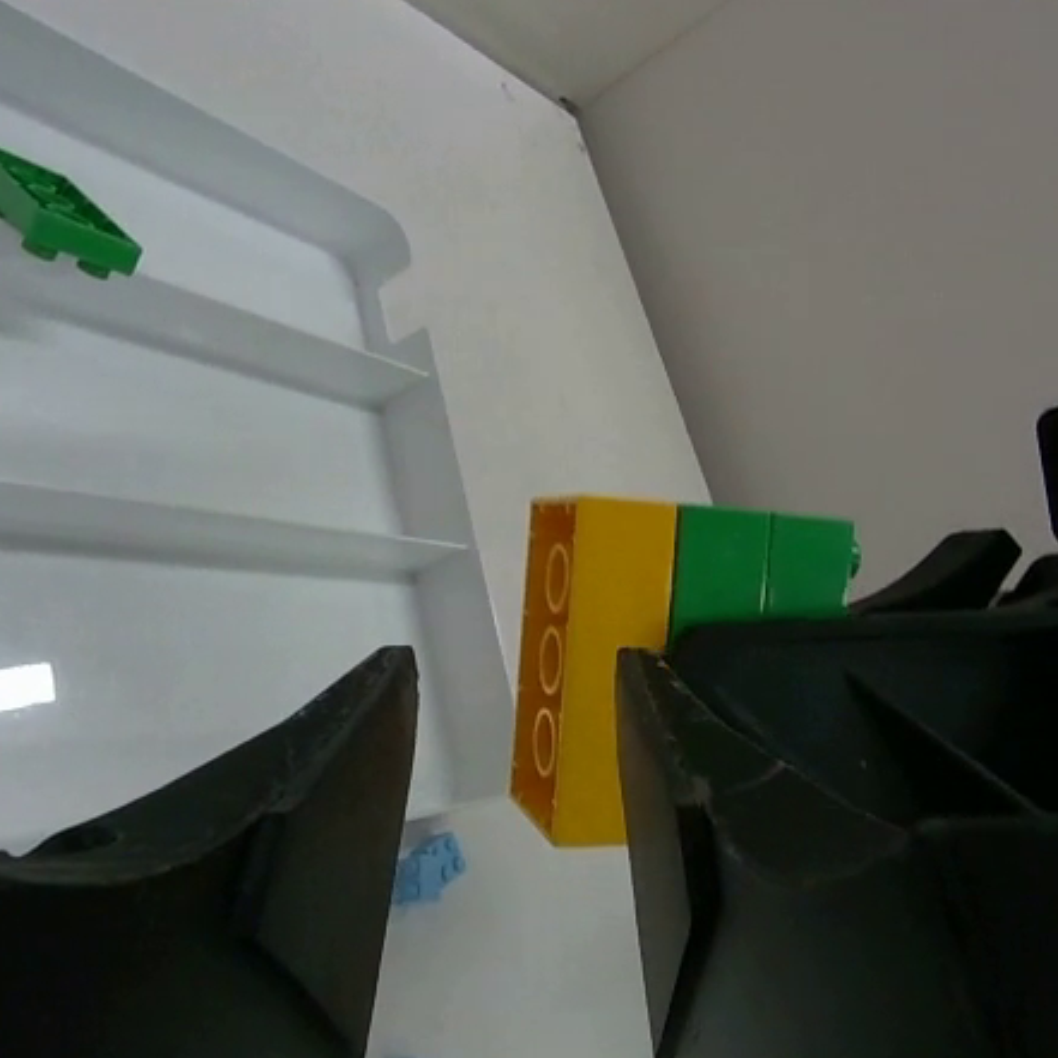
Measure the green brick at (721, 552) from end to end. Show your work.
Physical span ≈ 2.1 cm
Edge pixels: (716, 621), (725, 508)
Apparent span = sqrt((725 - 716)^2 + (621 - 508)^2) = 113 px
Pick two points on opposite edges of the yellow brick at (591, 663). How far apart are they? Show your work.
Physical span ≈ 6.3 cm
Edge pixels: (576, 846), (605, 500)
Apparent span = sqrt((605 - 576)^2 + (846 - 500)^2) = 347 px
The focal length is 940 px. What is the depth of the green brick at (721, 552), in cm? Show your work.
Distance = focal length * physical span / apparent span = 940 * 2.1 / 113 = 17.5 cm
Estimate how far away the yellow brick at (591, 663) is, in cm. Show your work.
Distance = focal length * physical span / apparent span = 940 * 6.3 / 347 = 17.1 cm
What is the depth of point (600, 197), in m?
0.751
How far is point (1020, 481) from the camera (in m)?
0.641
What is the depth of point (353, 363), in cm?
37.9
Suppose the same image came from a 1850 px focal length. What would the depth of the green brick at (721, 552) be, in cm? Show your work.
Distance = focal length * physical span / apparent span = 1850 * 2.1 / 113 = 34.4 cm
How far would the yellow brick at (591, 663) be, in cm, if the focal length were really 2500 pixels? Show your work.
Distance = focal length * physical span / apparent span = 2500 * 6.3 / 347 = 45.4 cm
